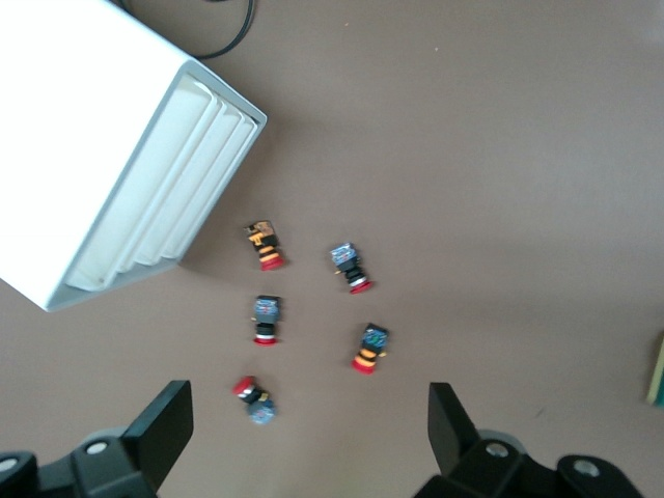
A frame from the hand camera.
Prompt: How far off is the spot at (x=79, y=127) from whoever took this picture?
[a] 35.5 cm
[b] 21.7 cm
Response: [a]

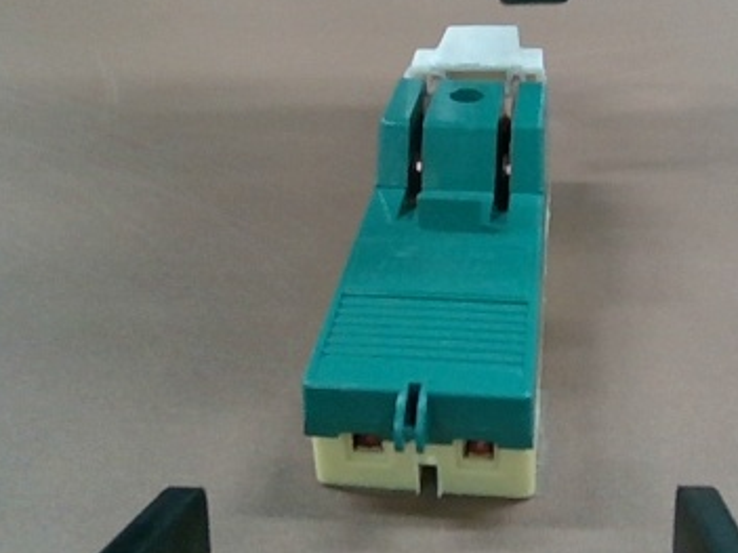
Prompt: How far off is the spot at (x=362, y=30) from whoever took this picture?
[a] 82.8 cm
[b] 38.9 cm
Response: [b]

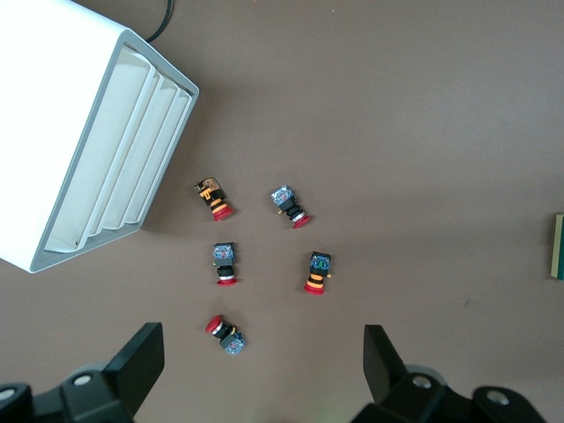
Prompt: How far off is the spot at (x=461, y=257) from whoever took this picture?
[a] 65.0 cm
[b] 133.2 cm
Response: [a]

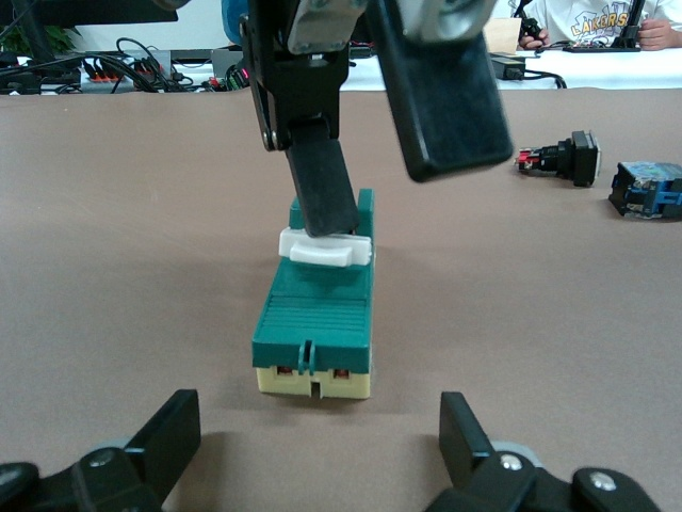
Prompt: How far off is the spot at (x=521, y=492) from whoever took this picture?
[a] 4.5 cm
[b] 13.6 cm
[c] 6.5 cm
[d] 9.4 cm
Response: [d]

